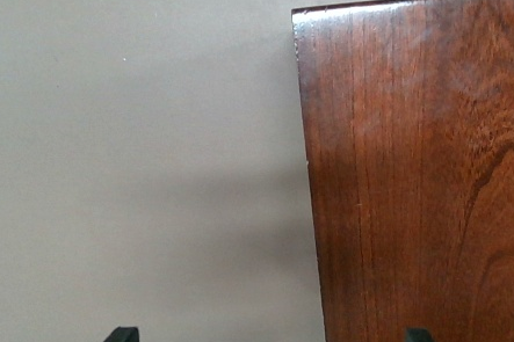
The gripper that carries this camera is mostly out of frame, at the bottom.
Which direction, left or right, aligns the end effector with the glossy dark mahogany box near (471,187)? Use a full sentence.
The glossy dark mahogany box near (471,187) lies to the gripper's right.
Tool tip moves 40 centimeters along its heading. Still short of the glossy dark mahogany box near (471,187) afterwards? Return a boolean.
false
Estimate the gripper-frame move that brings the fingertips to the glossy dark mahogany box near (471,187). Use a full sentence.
In the gripper's own frame, the offset from the fingertips to the glossy dark mahogany box near (471,187) is 14.4 centimeters right, 3.1 centimeters up and 19.2 centimeters forward.
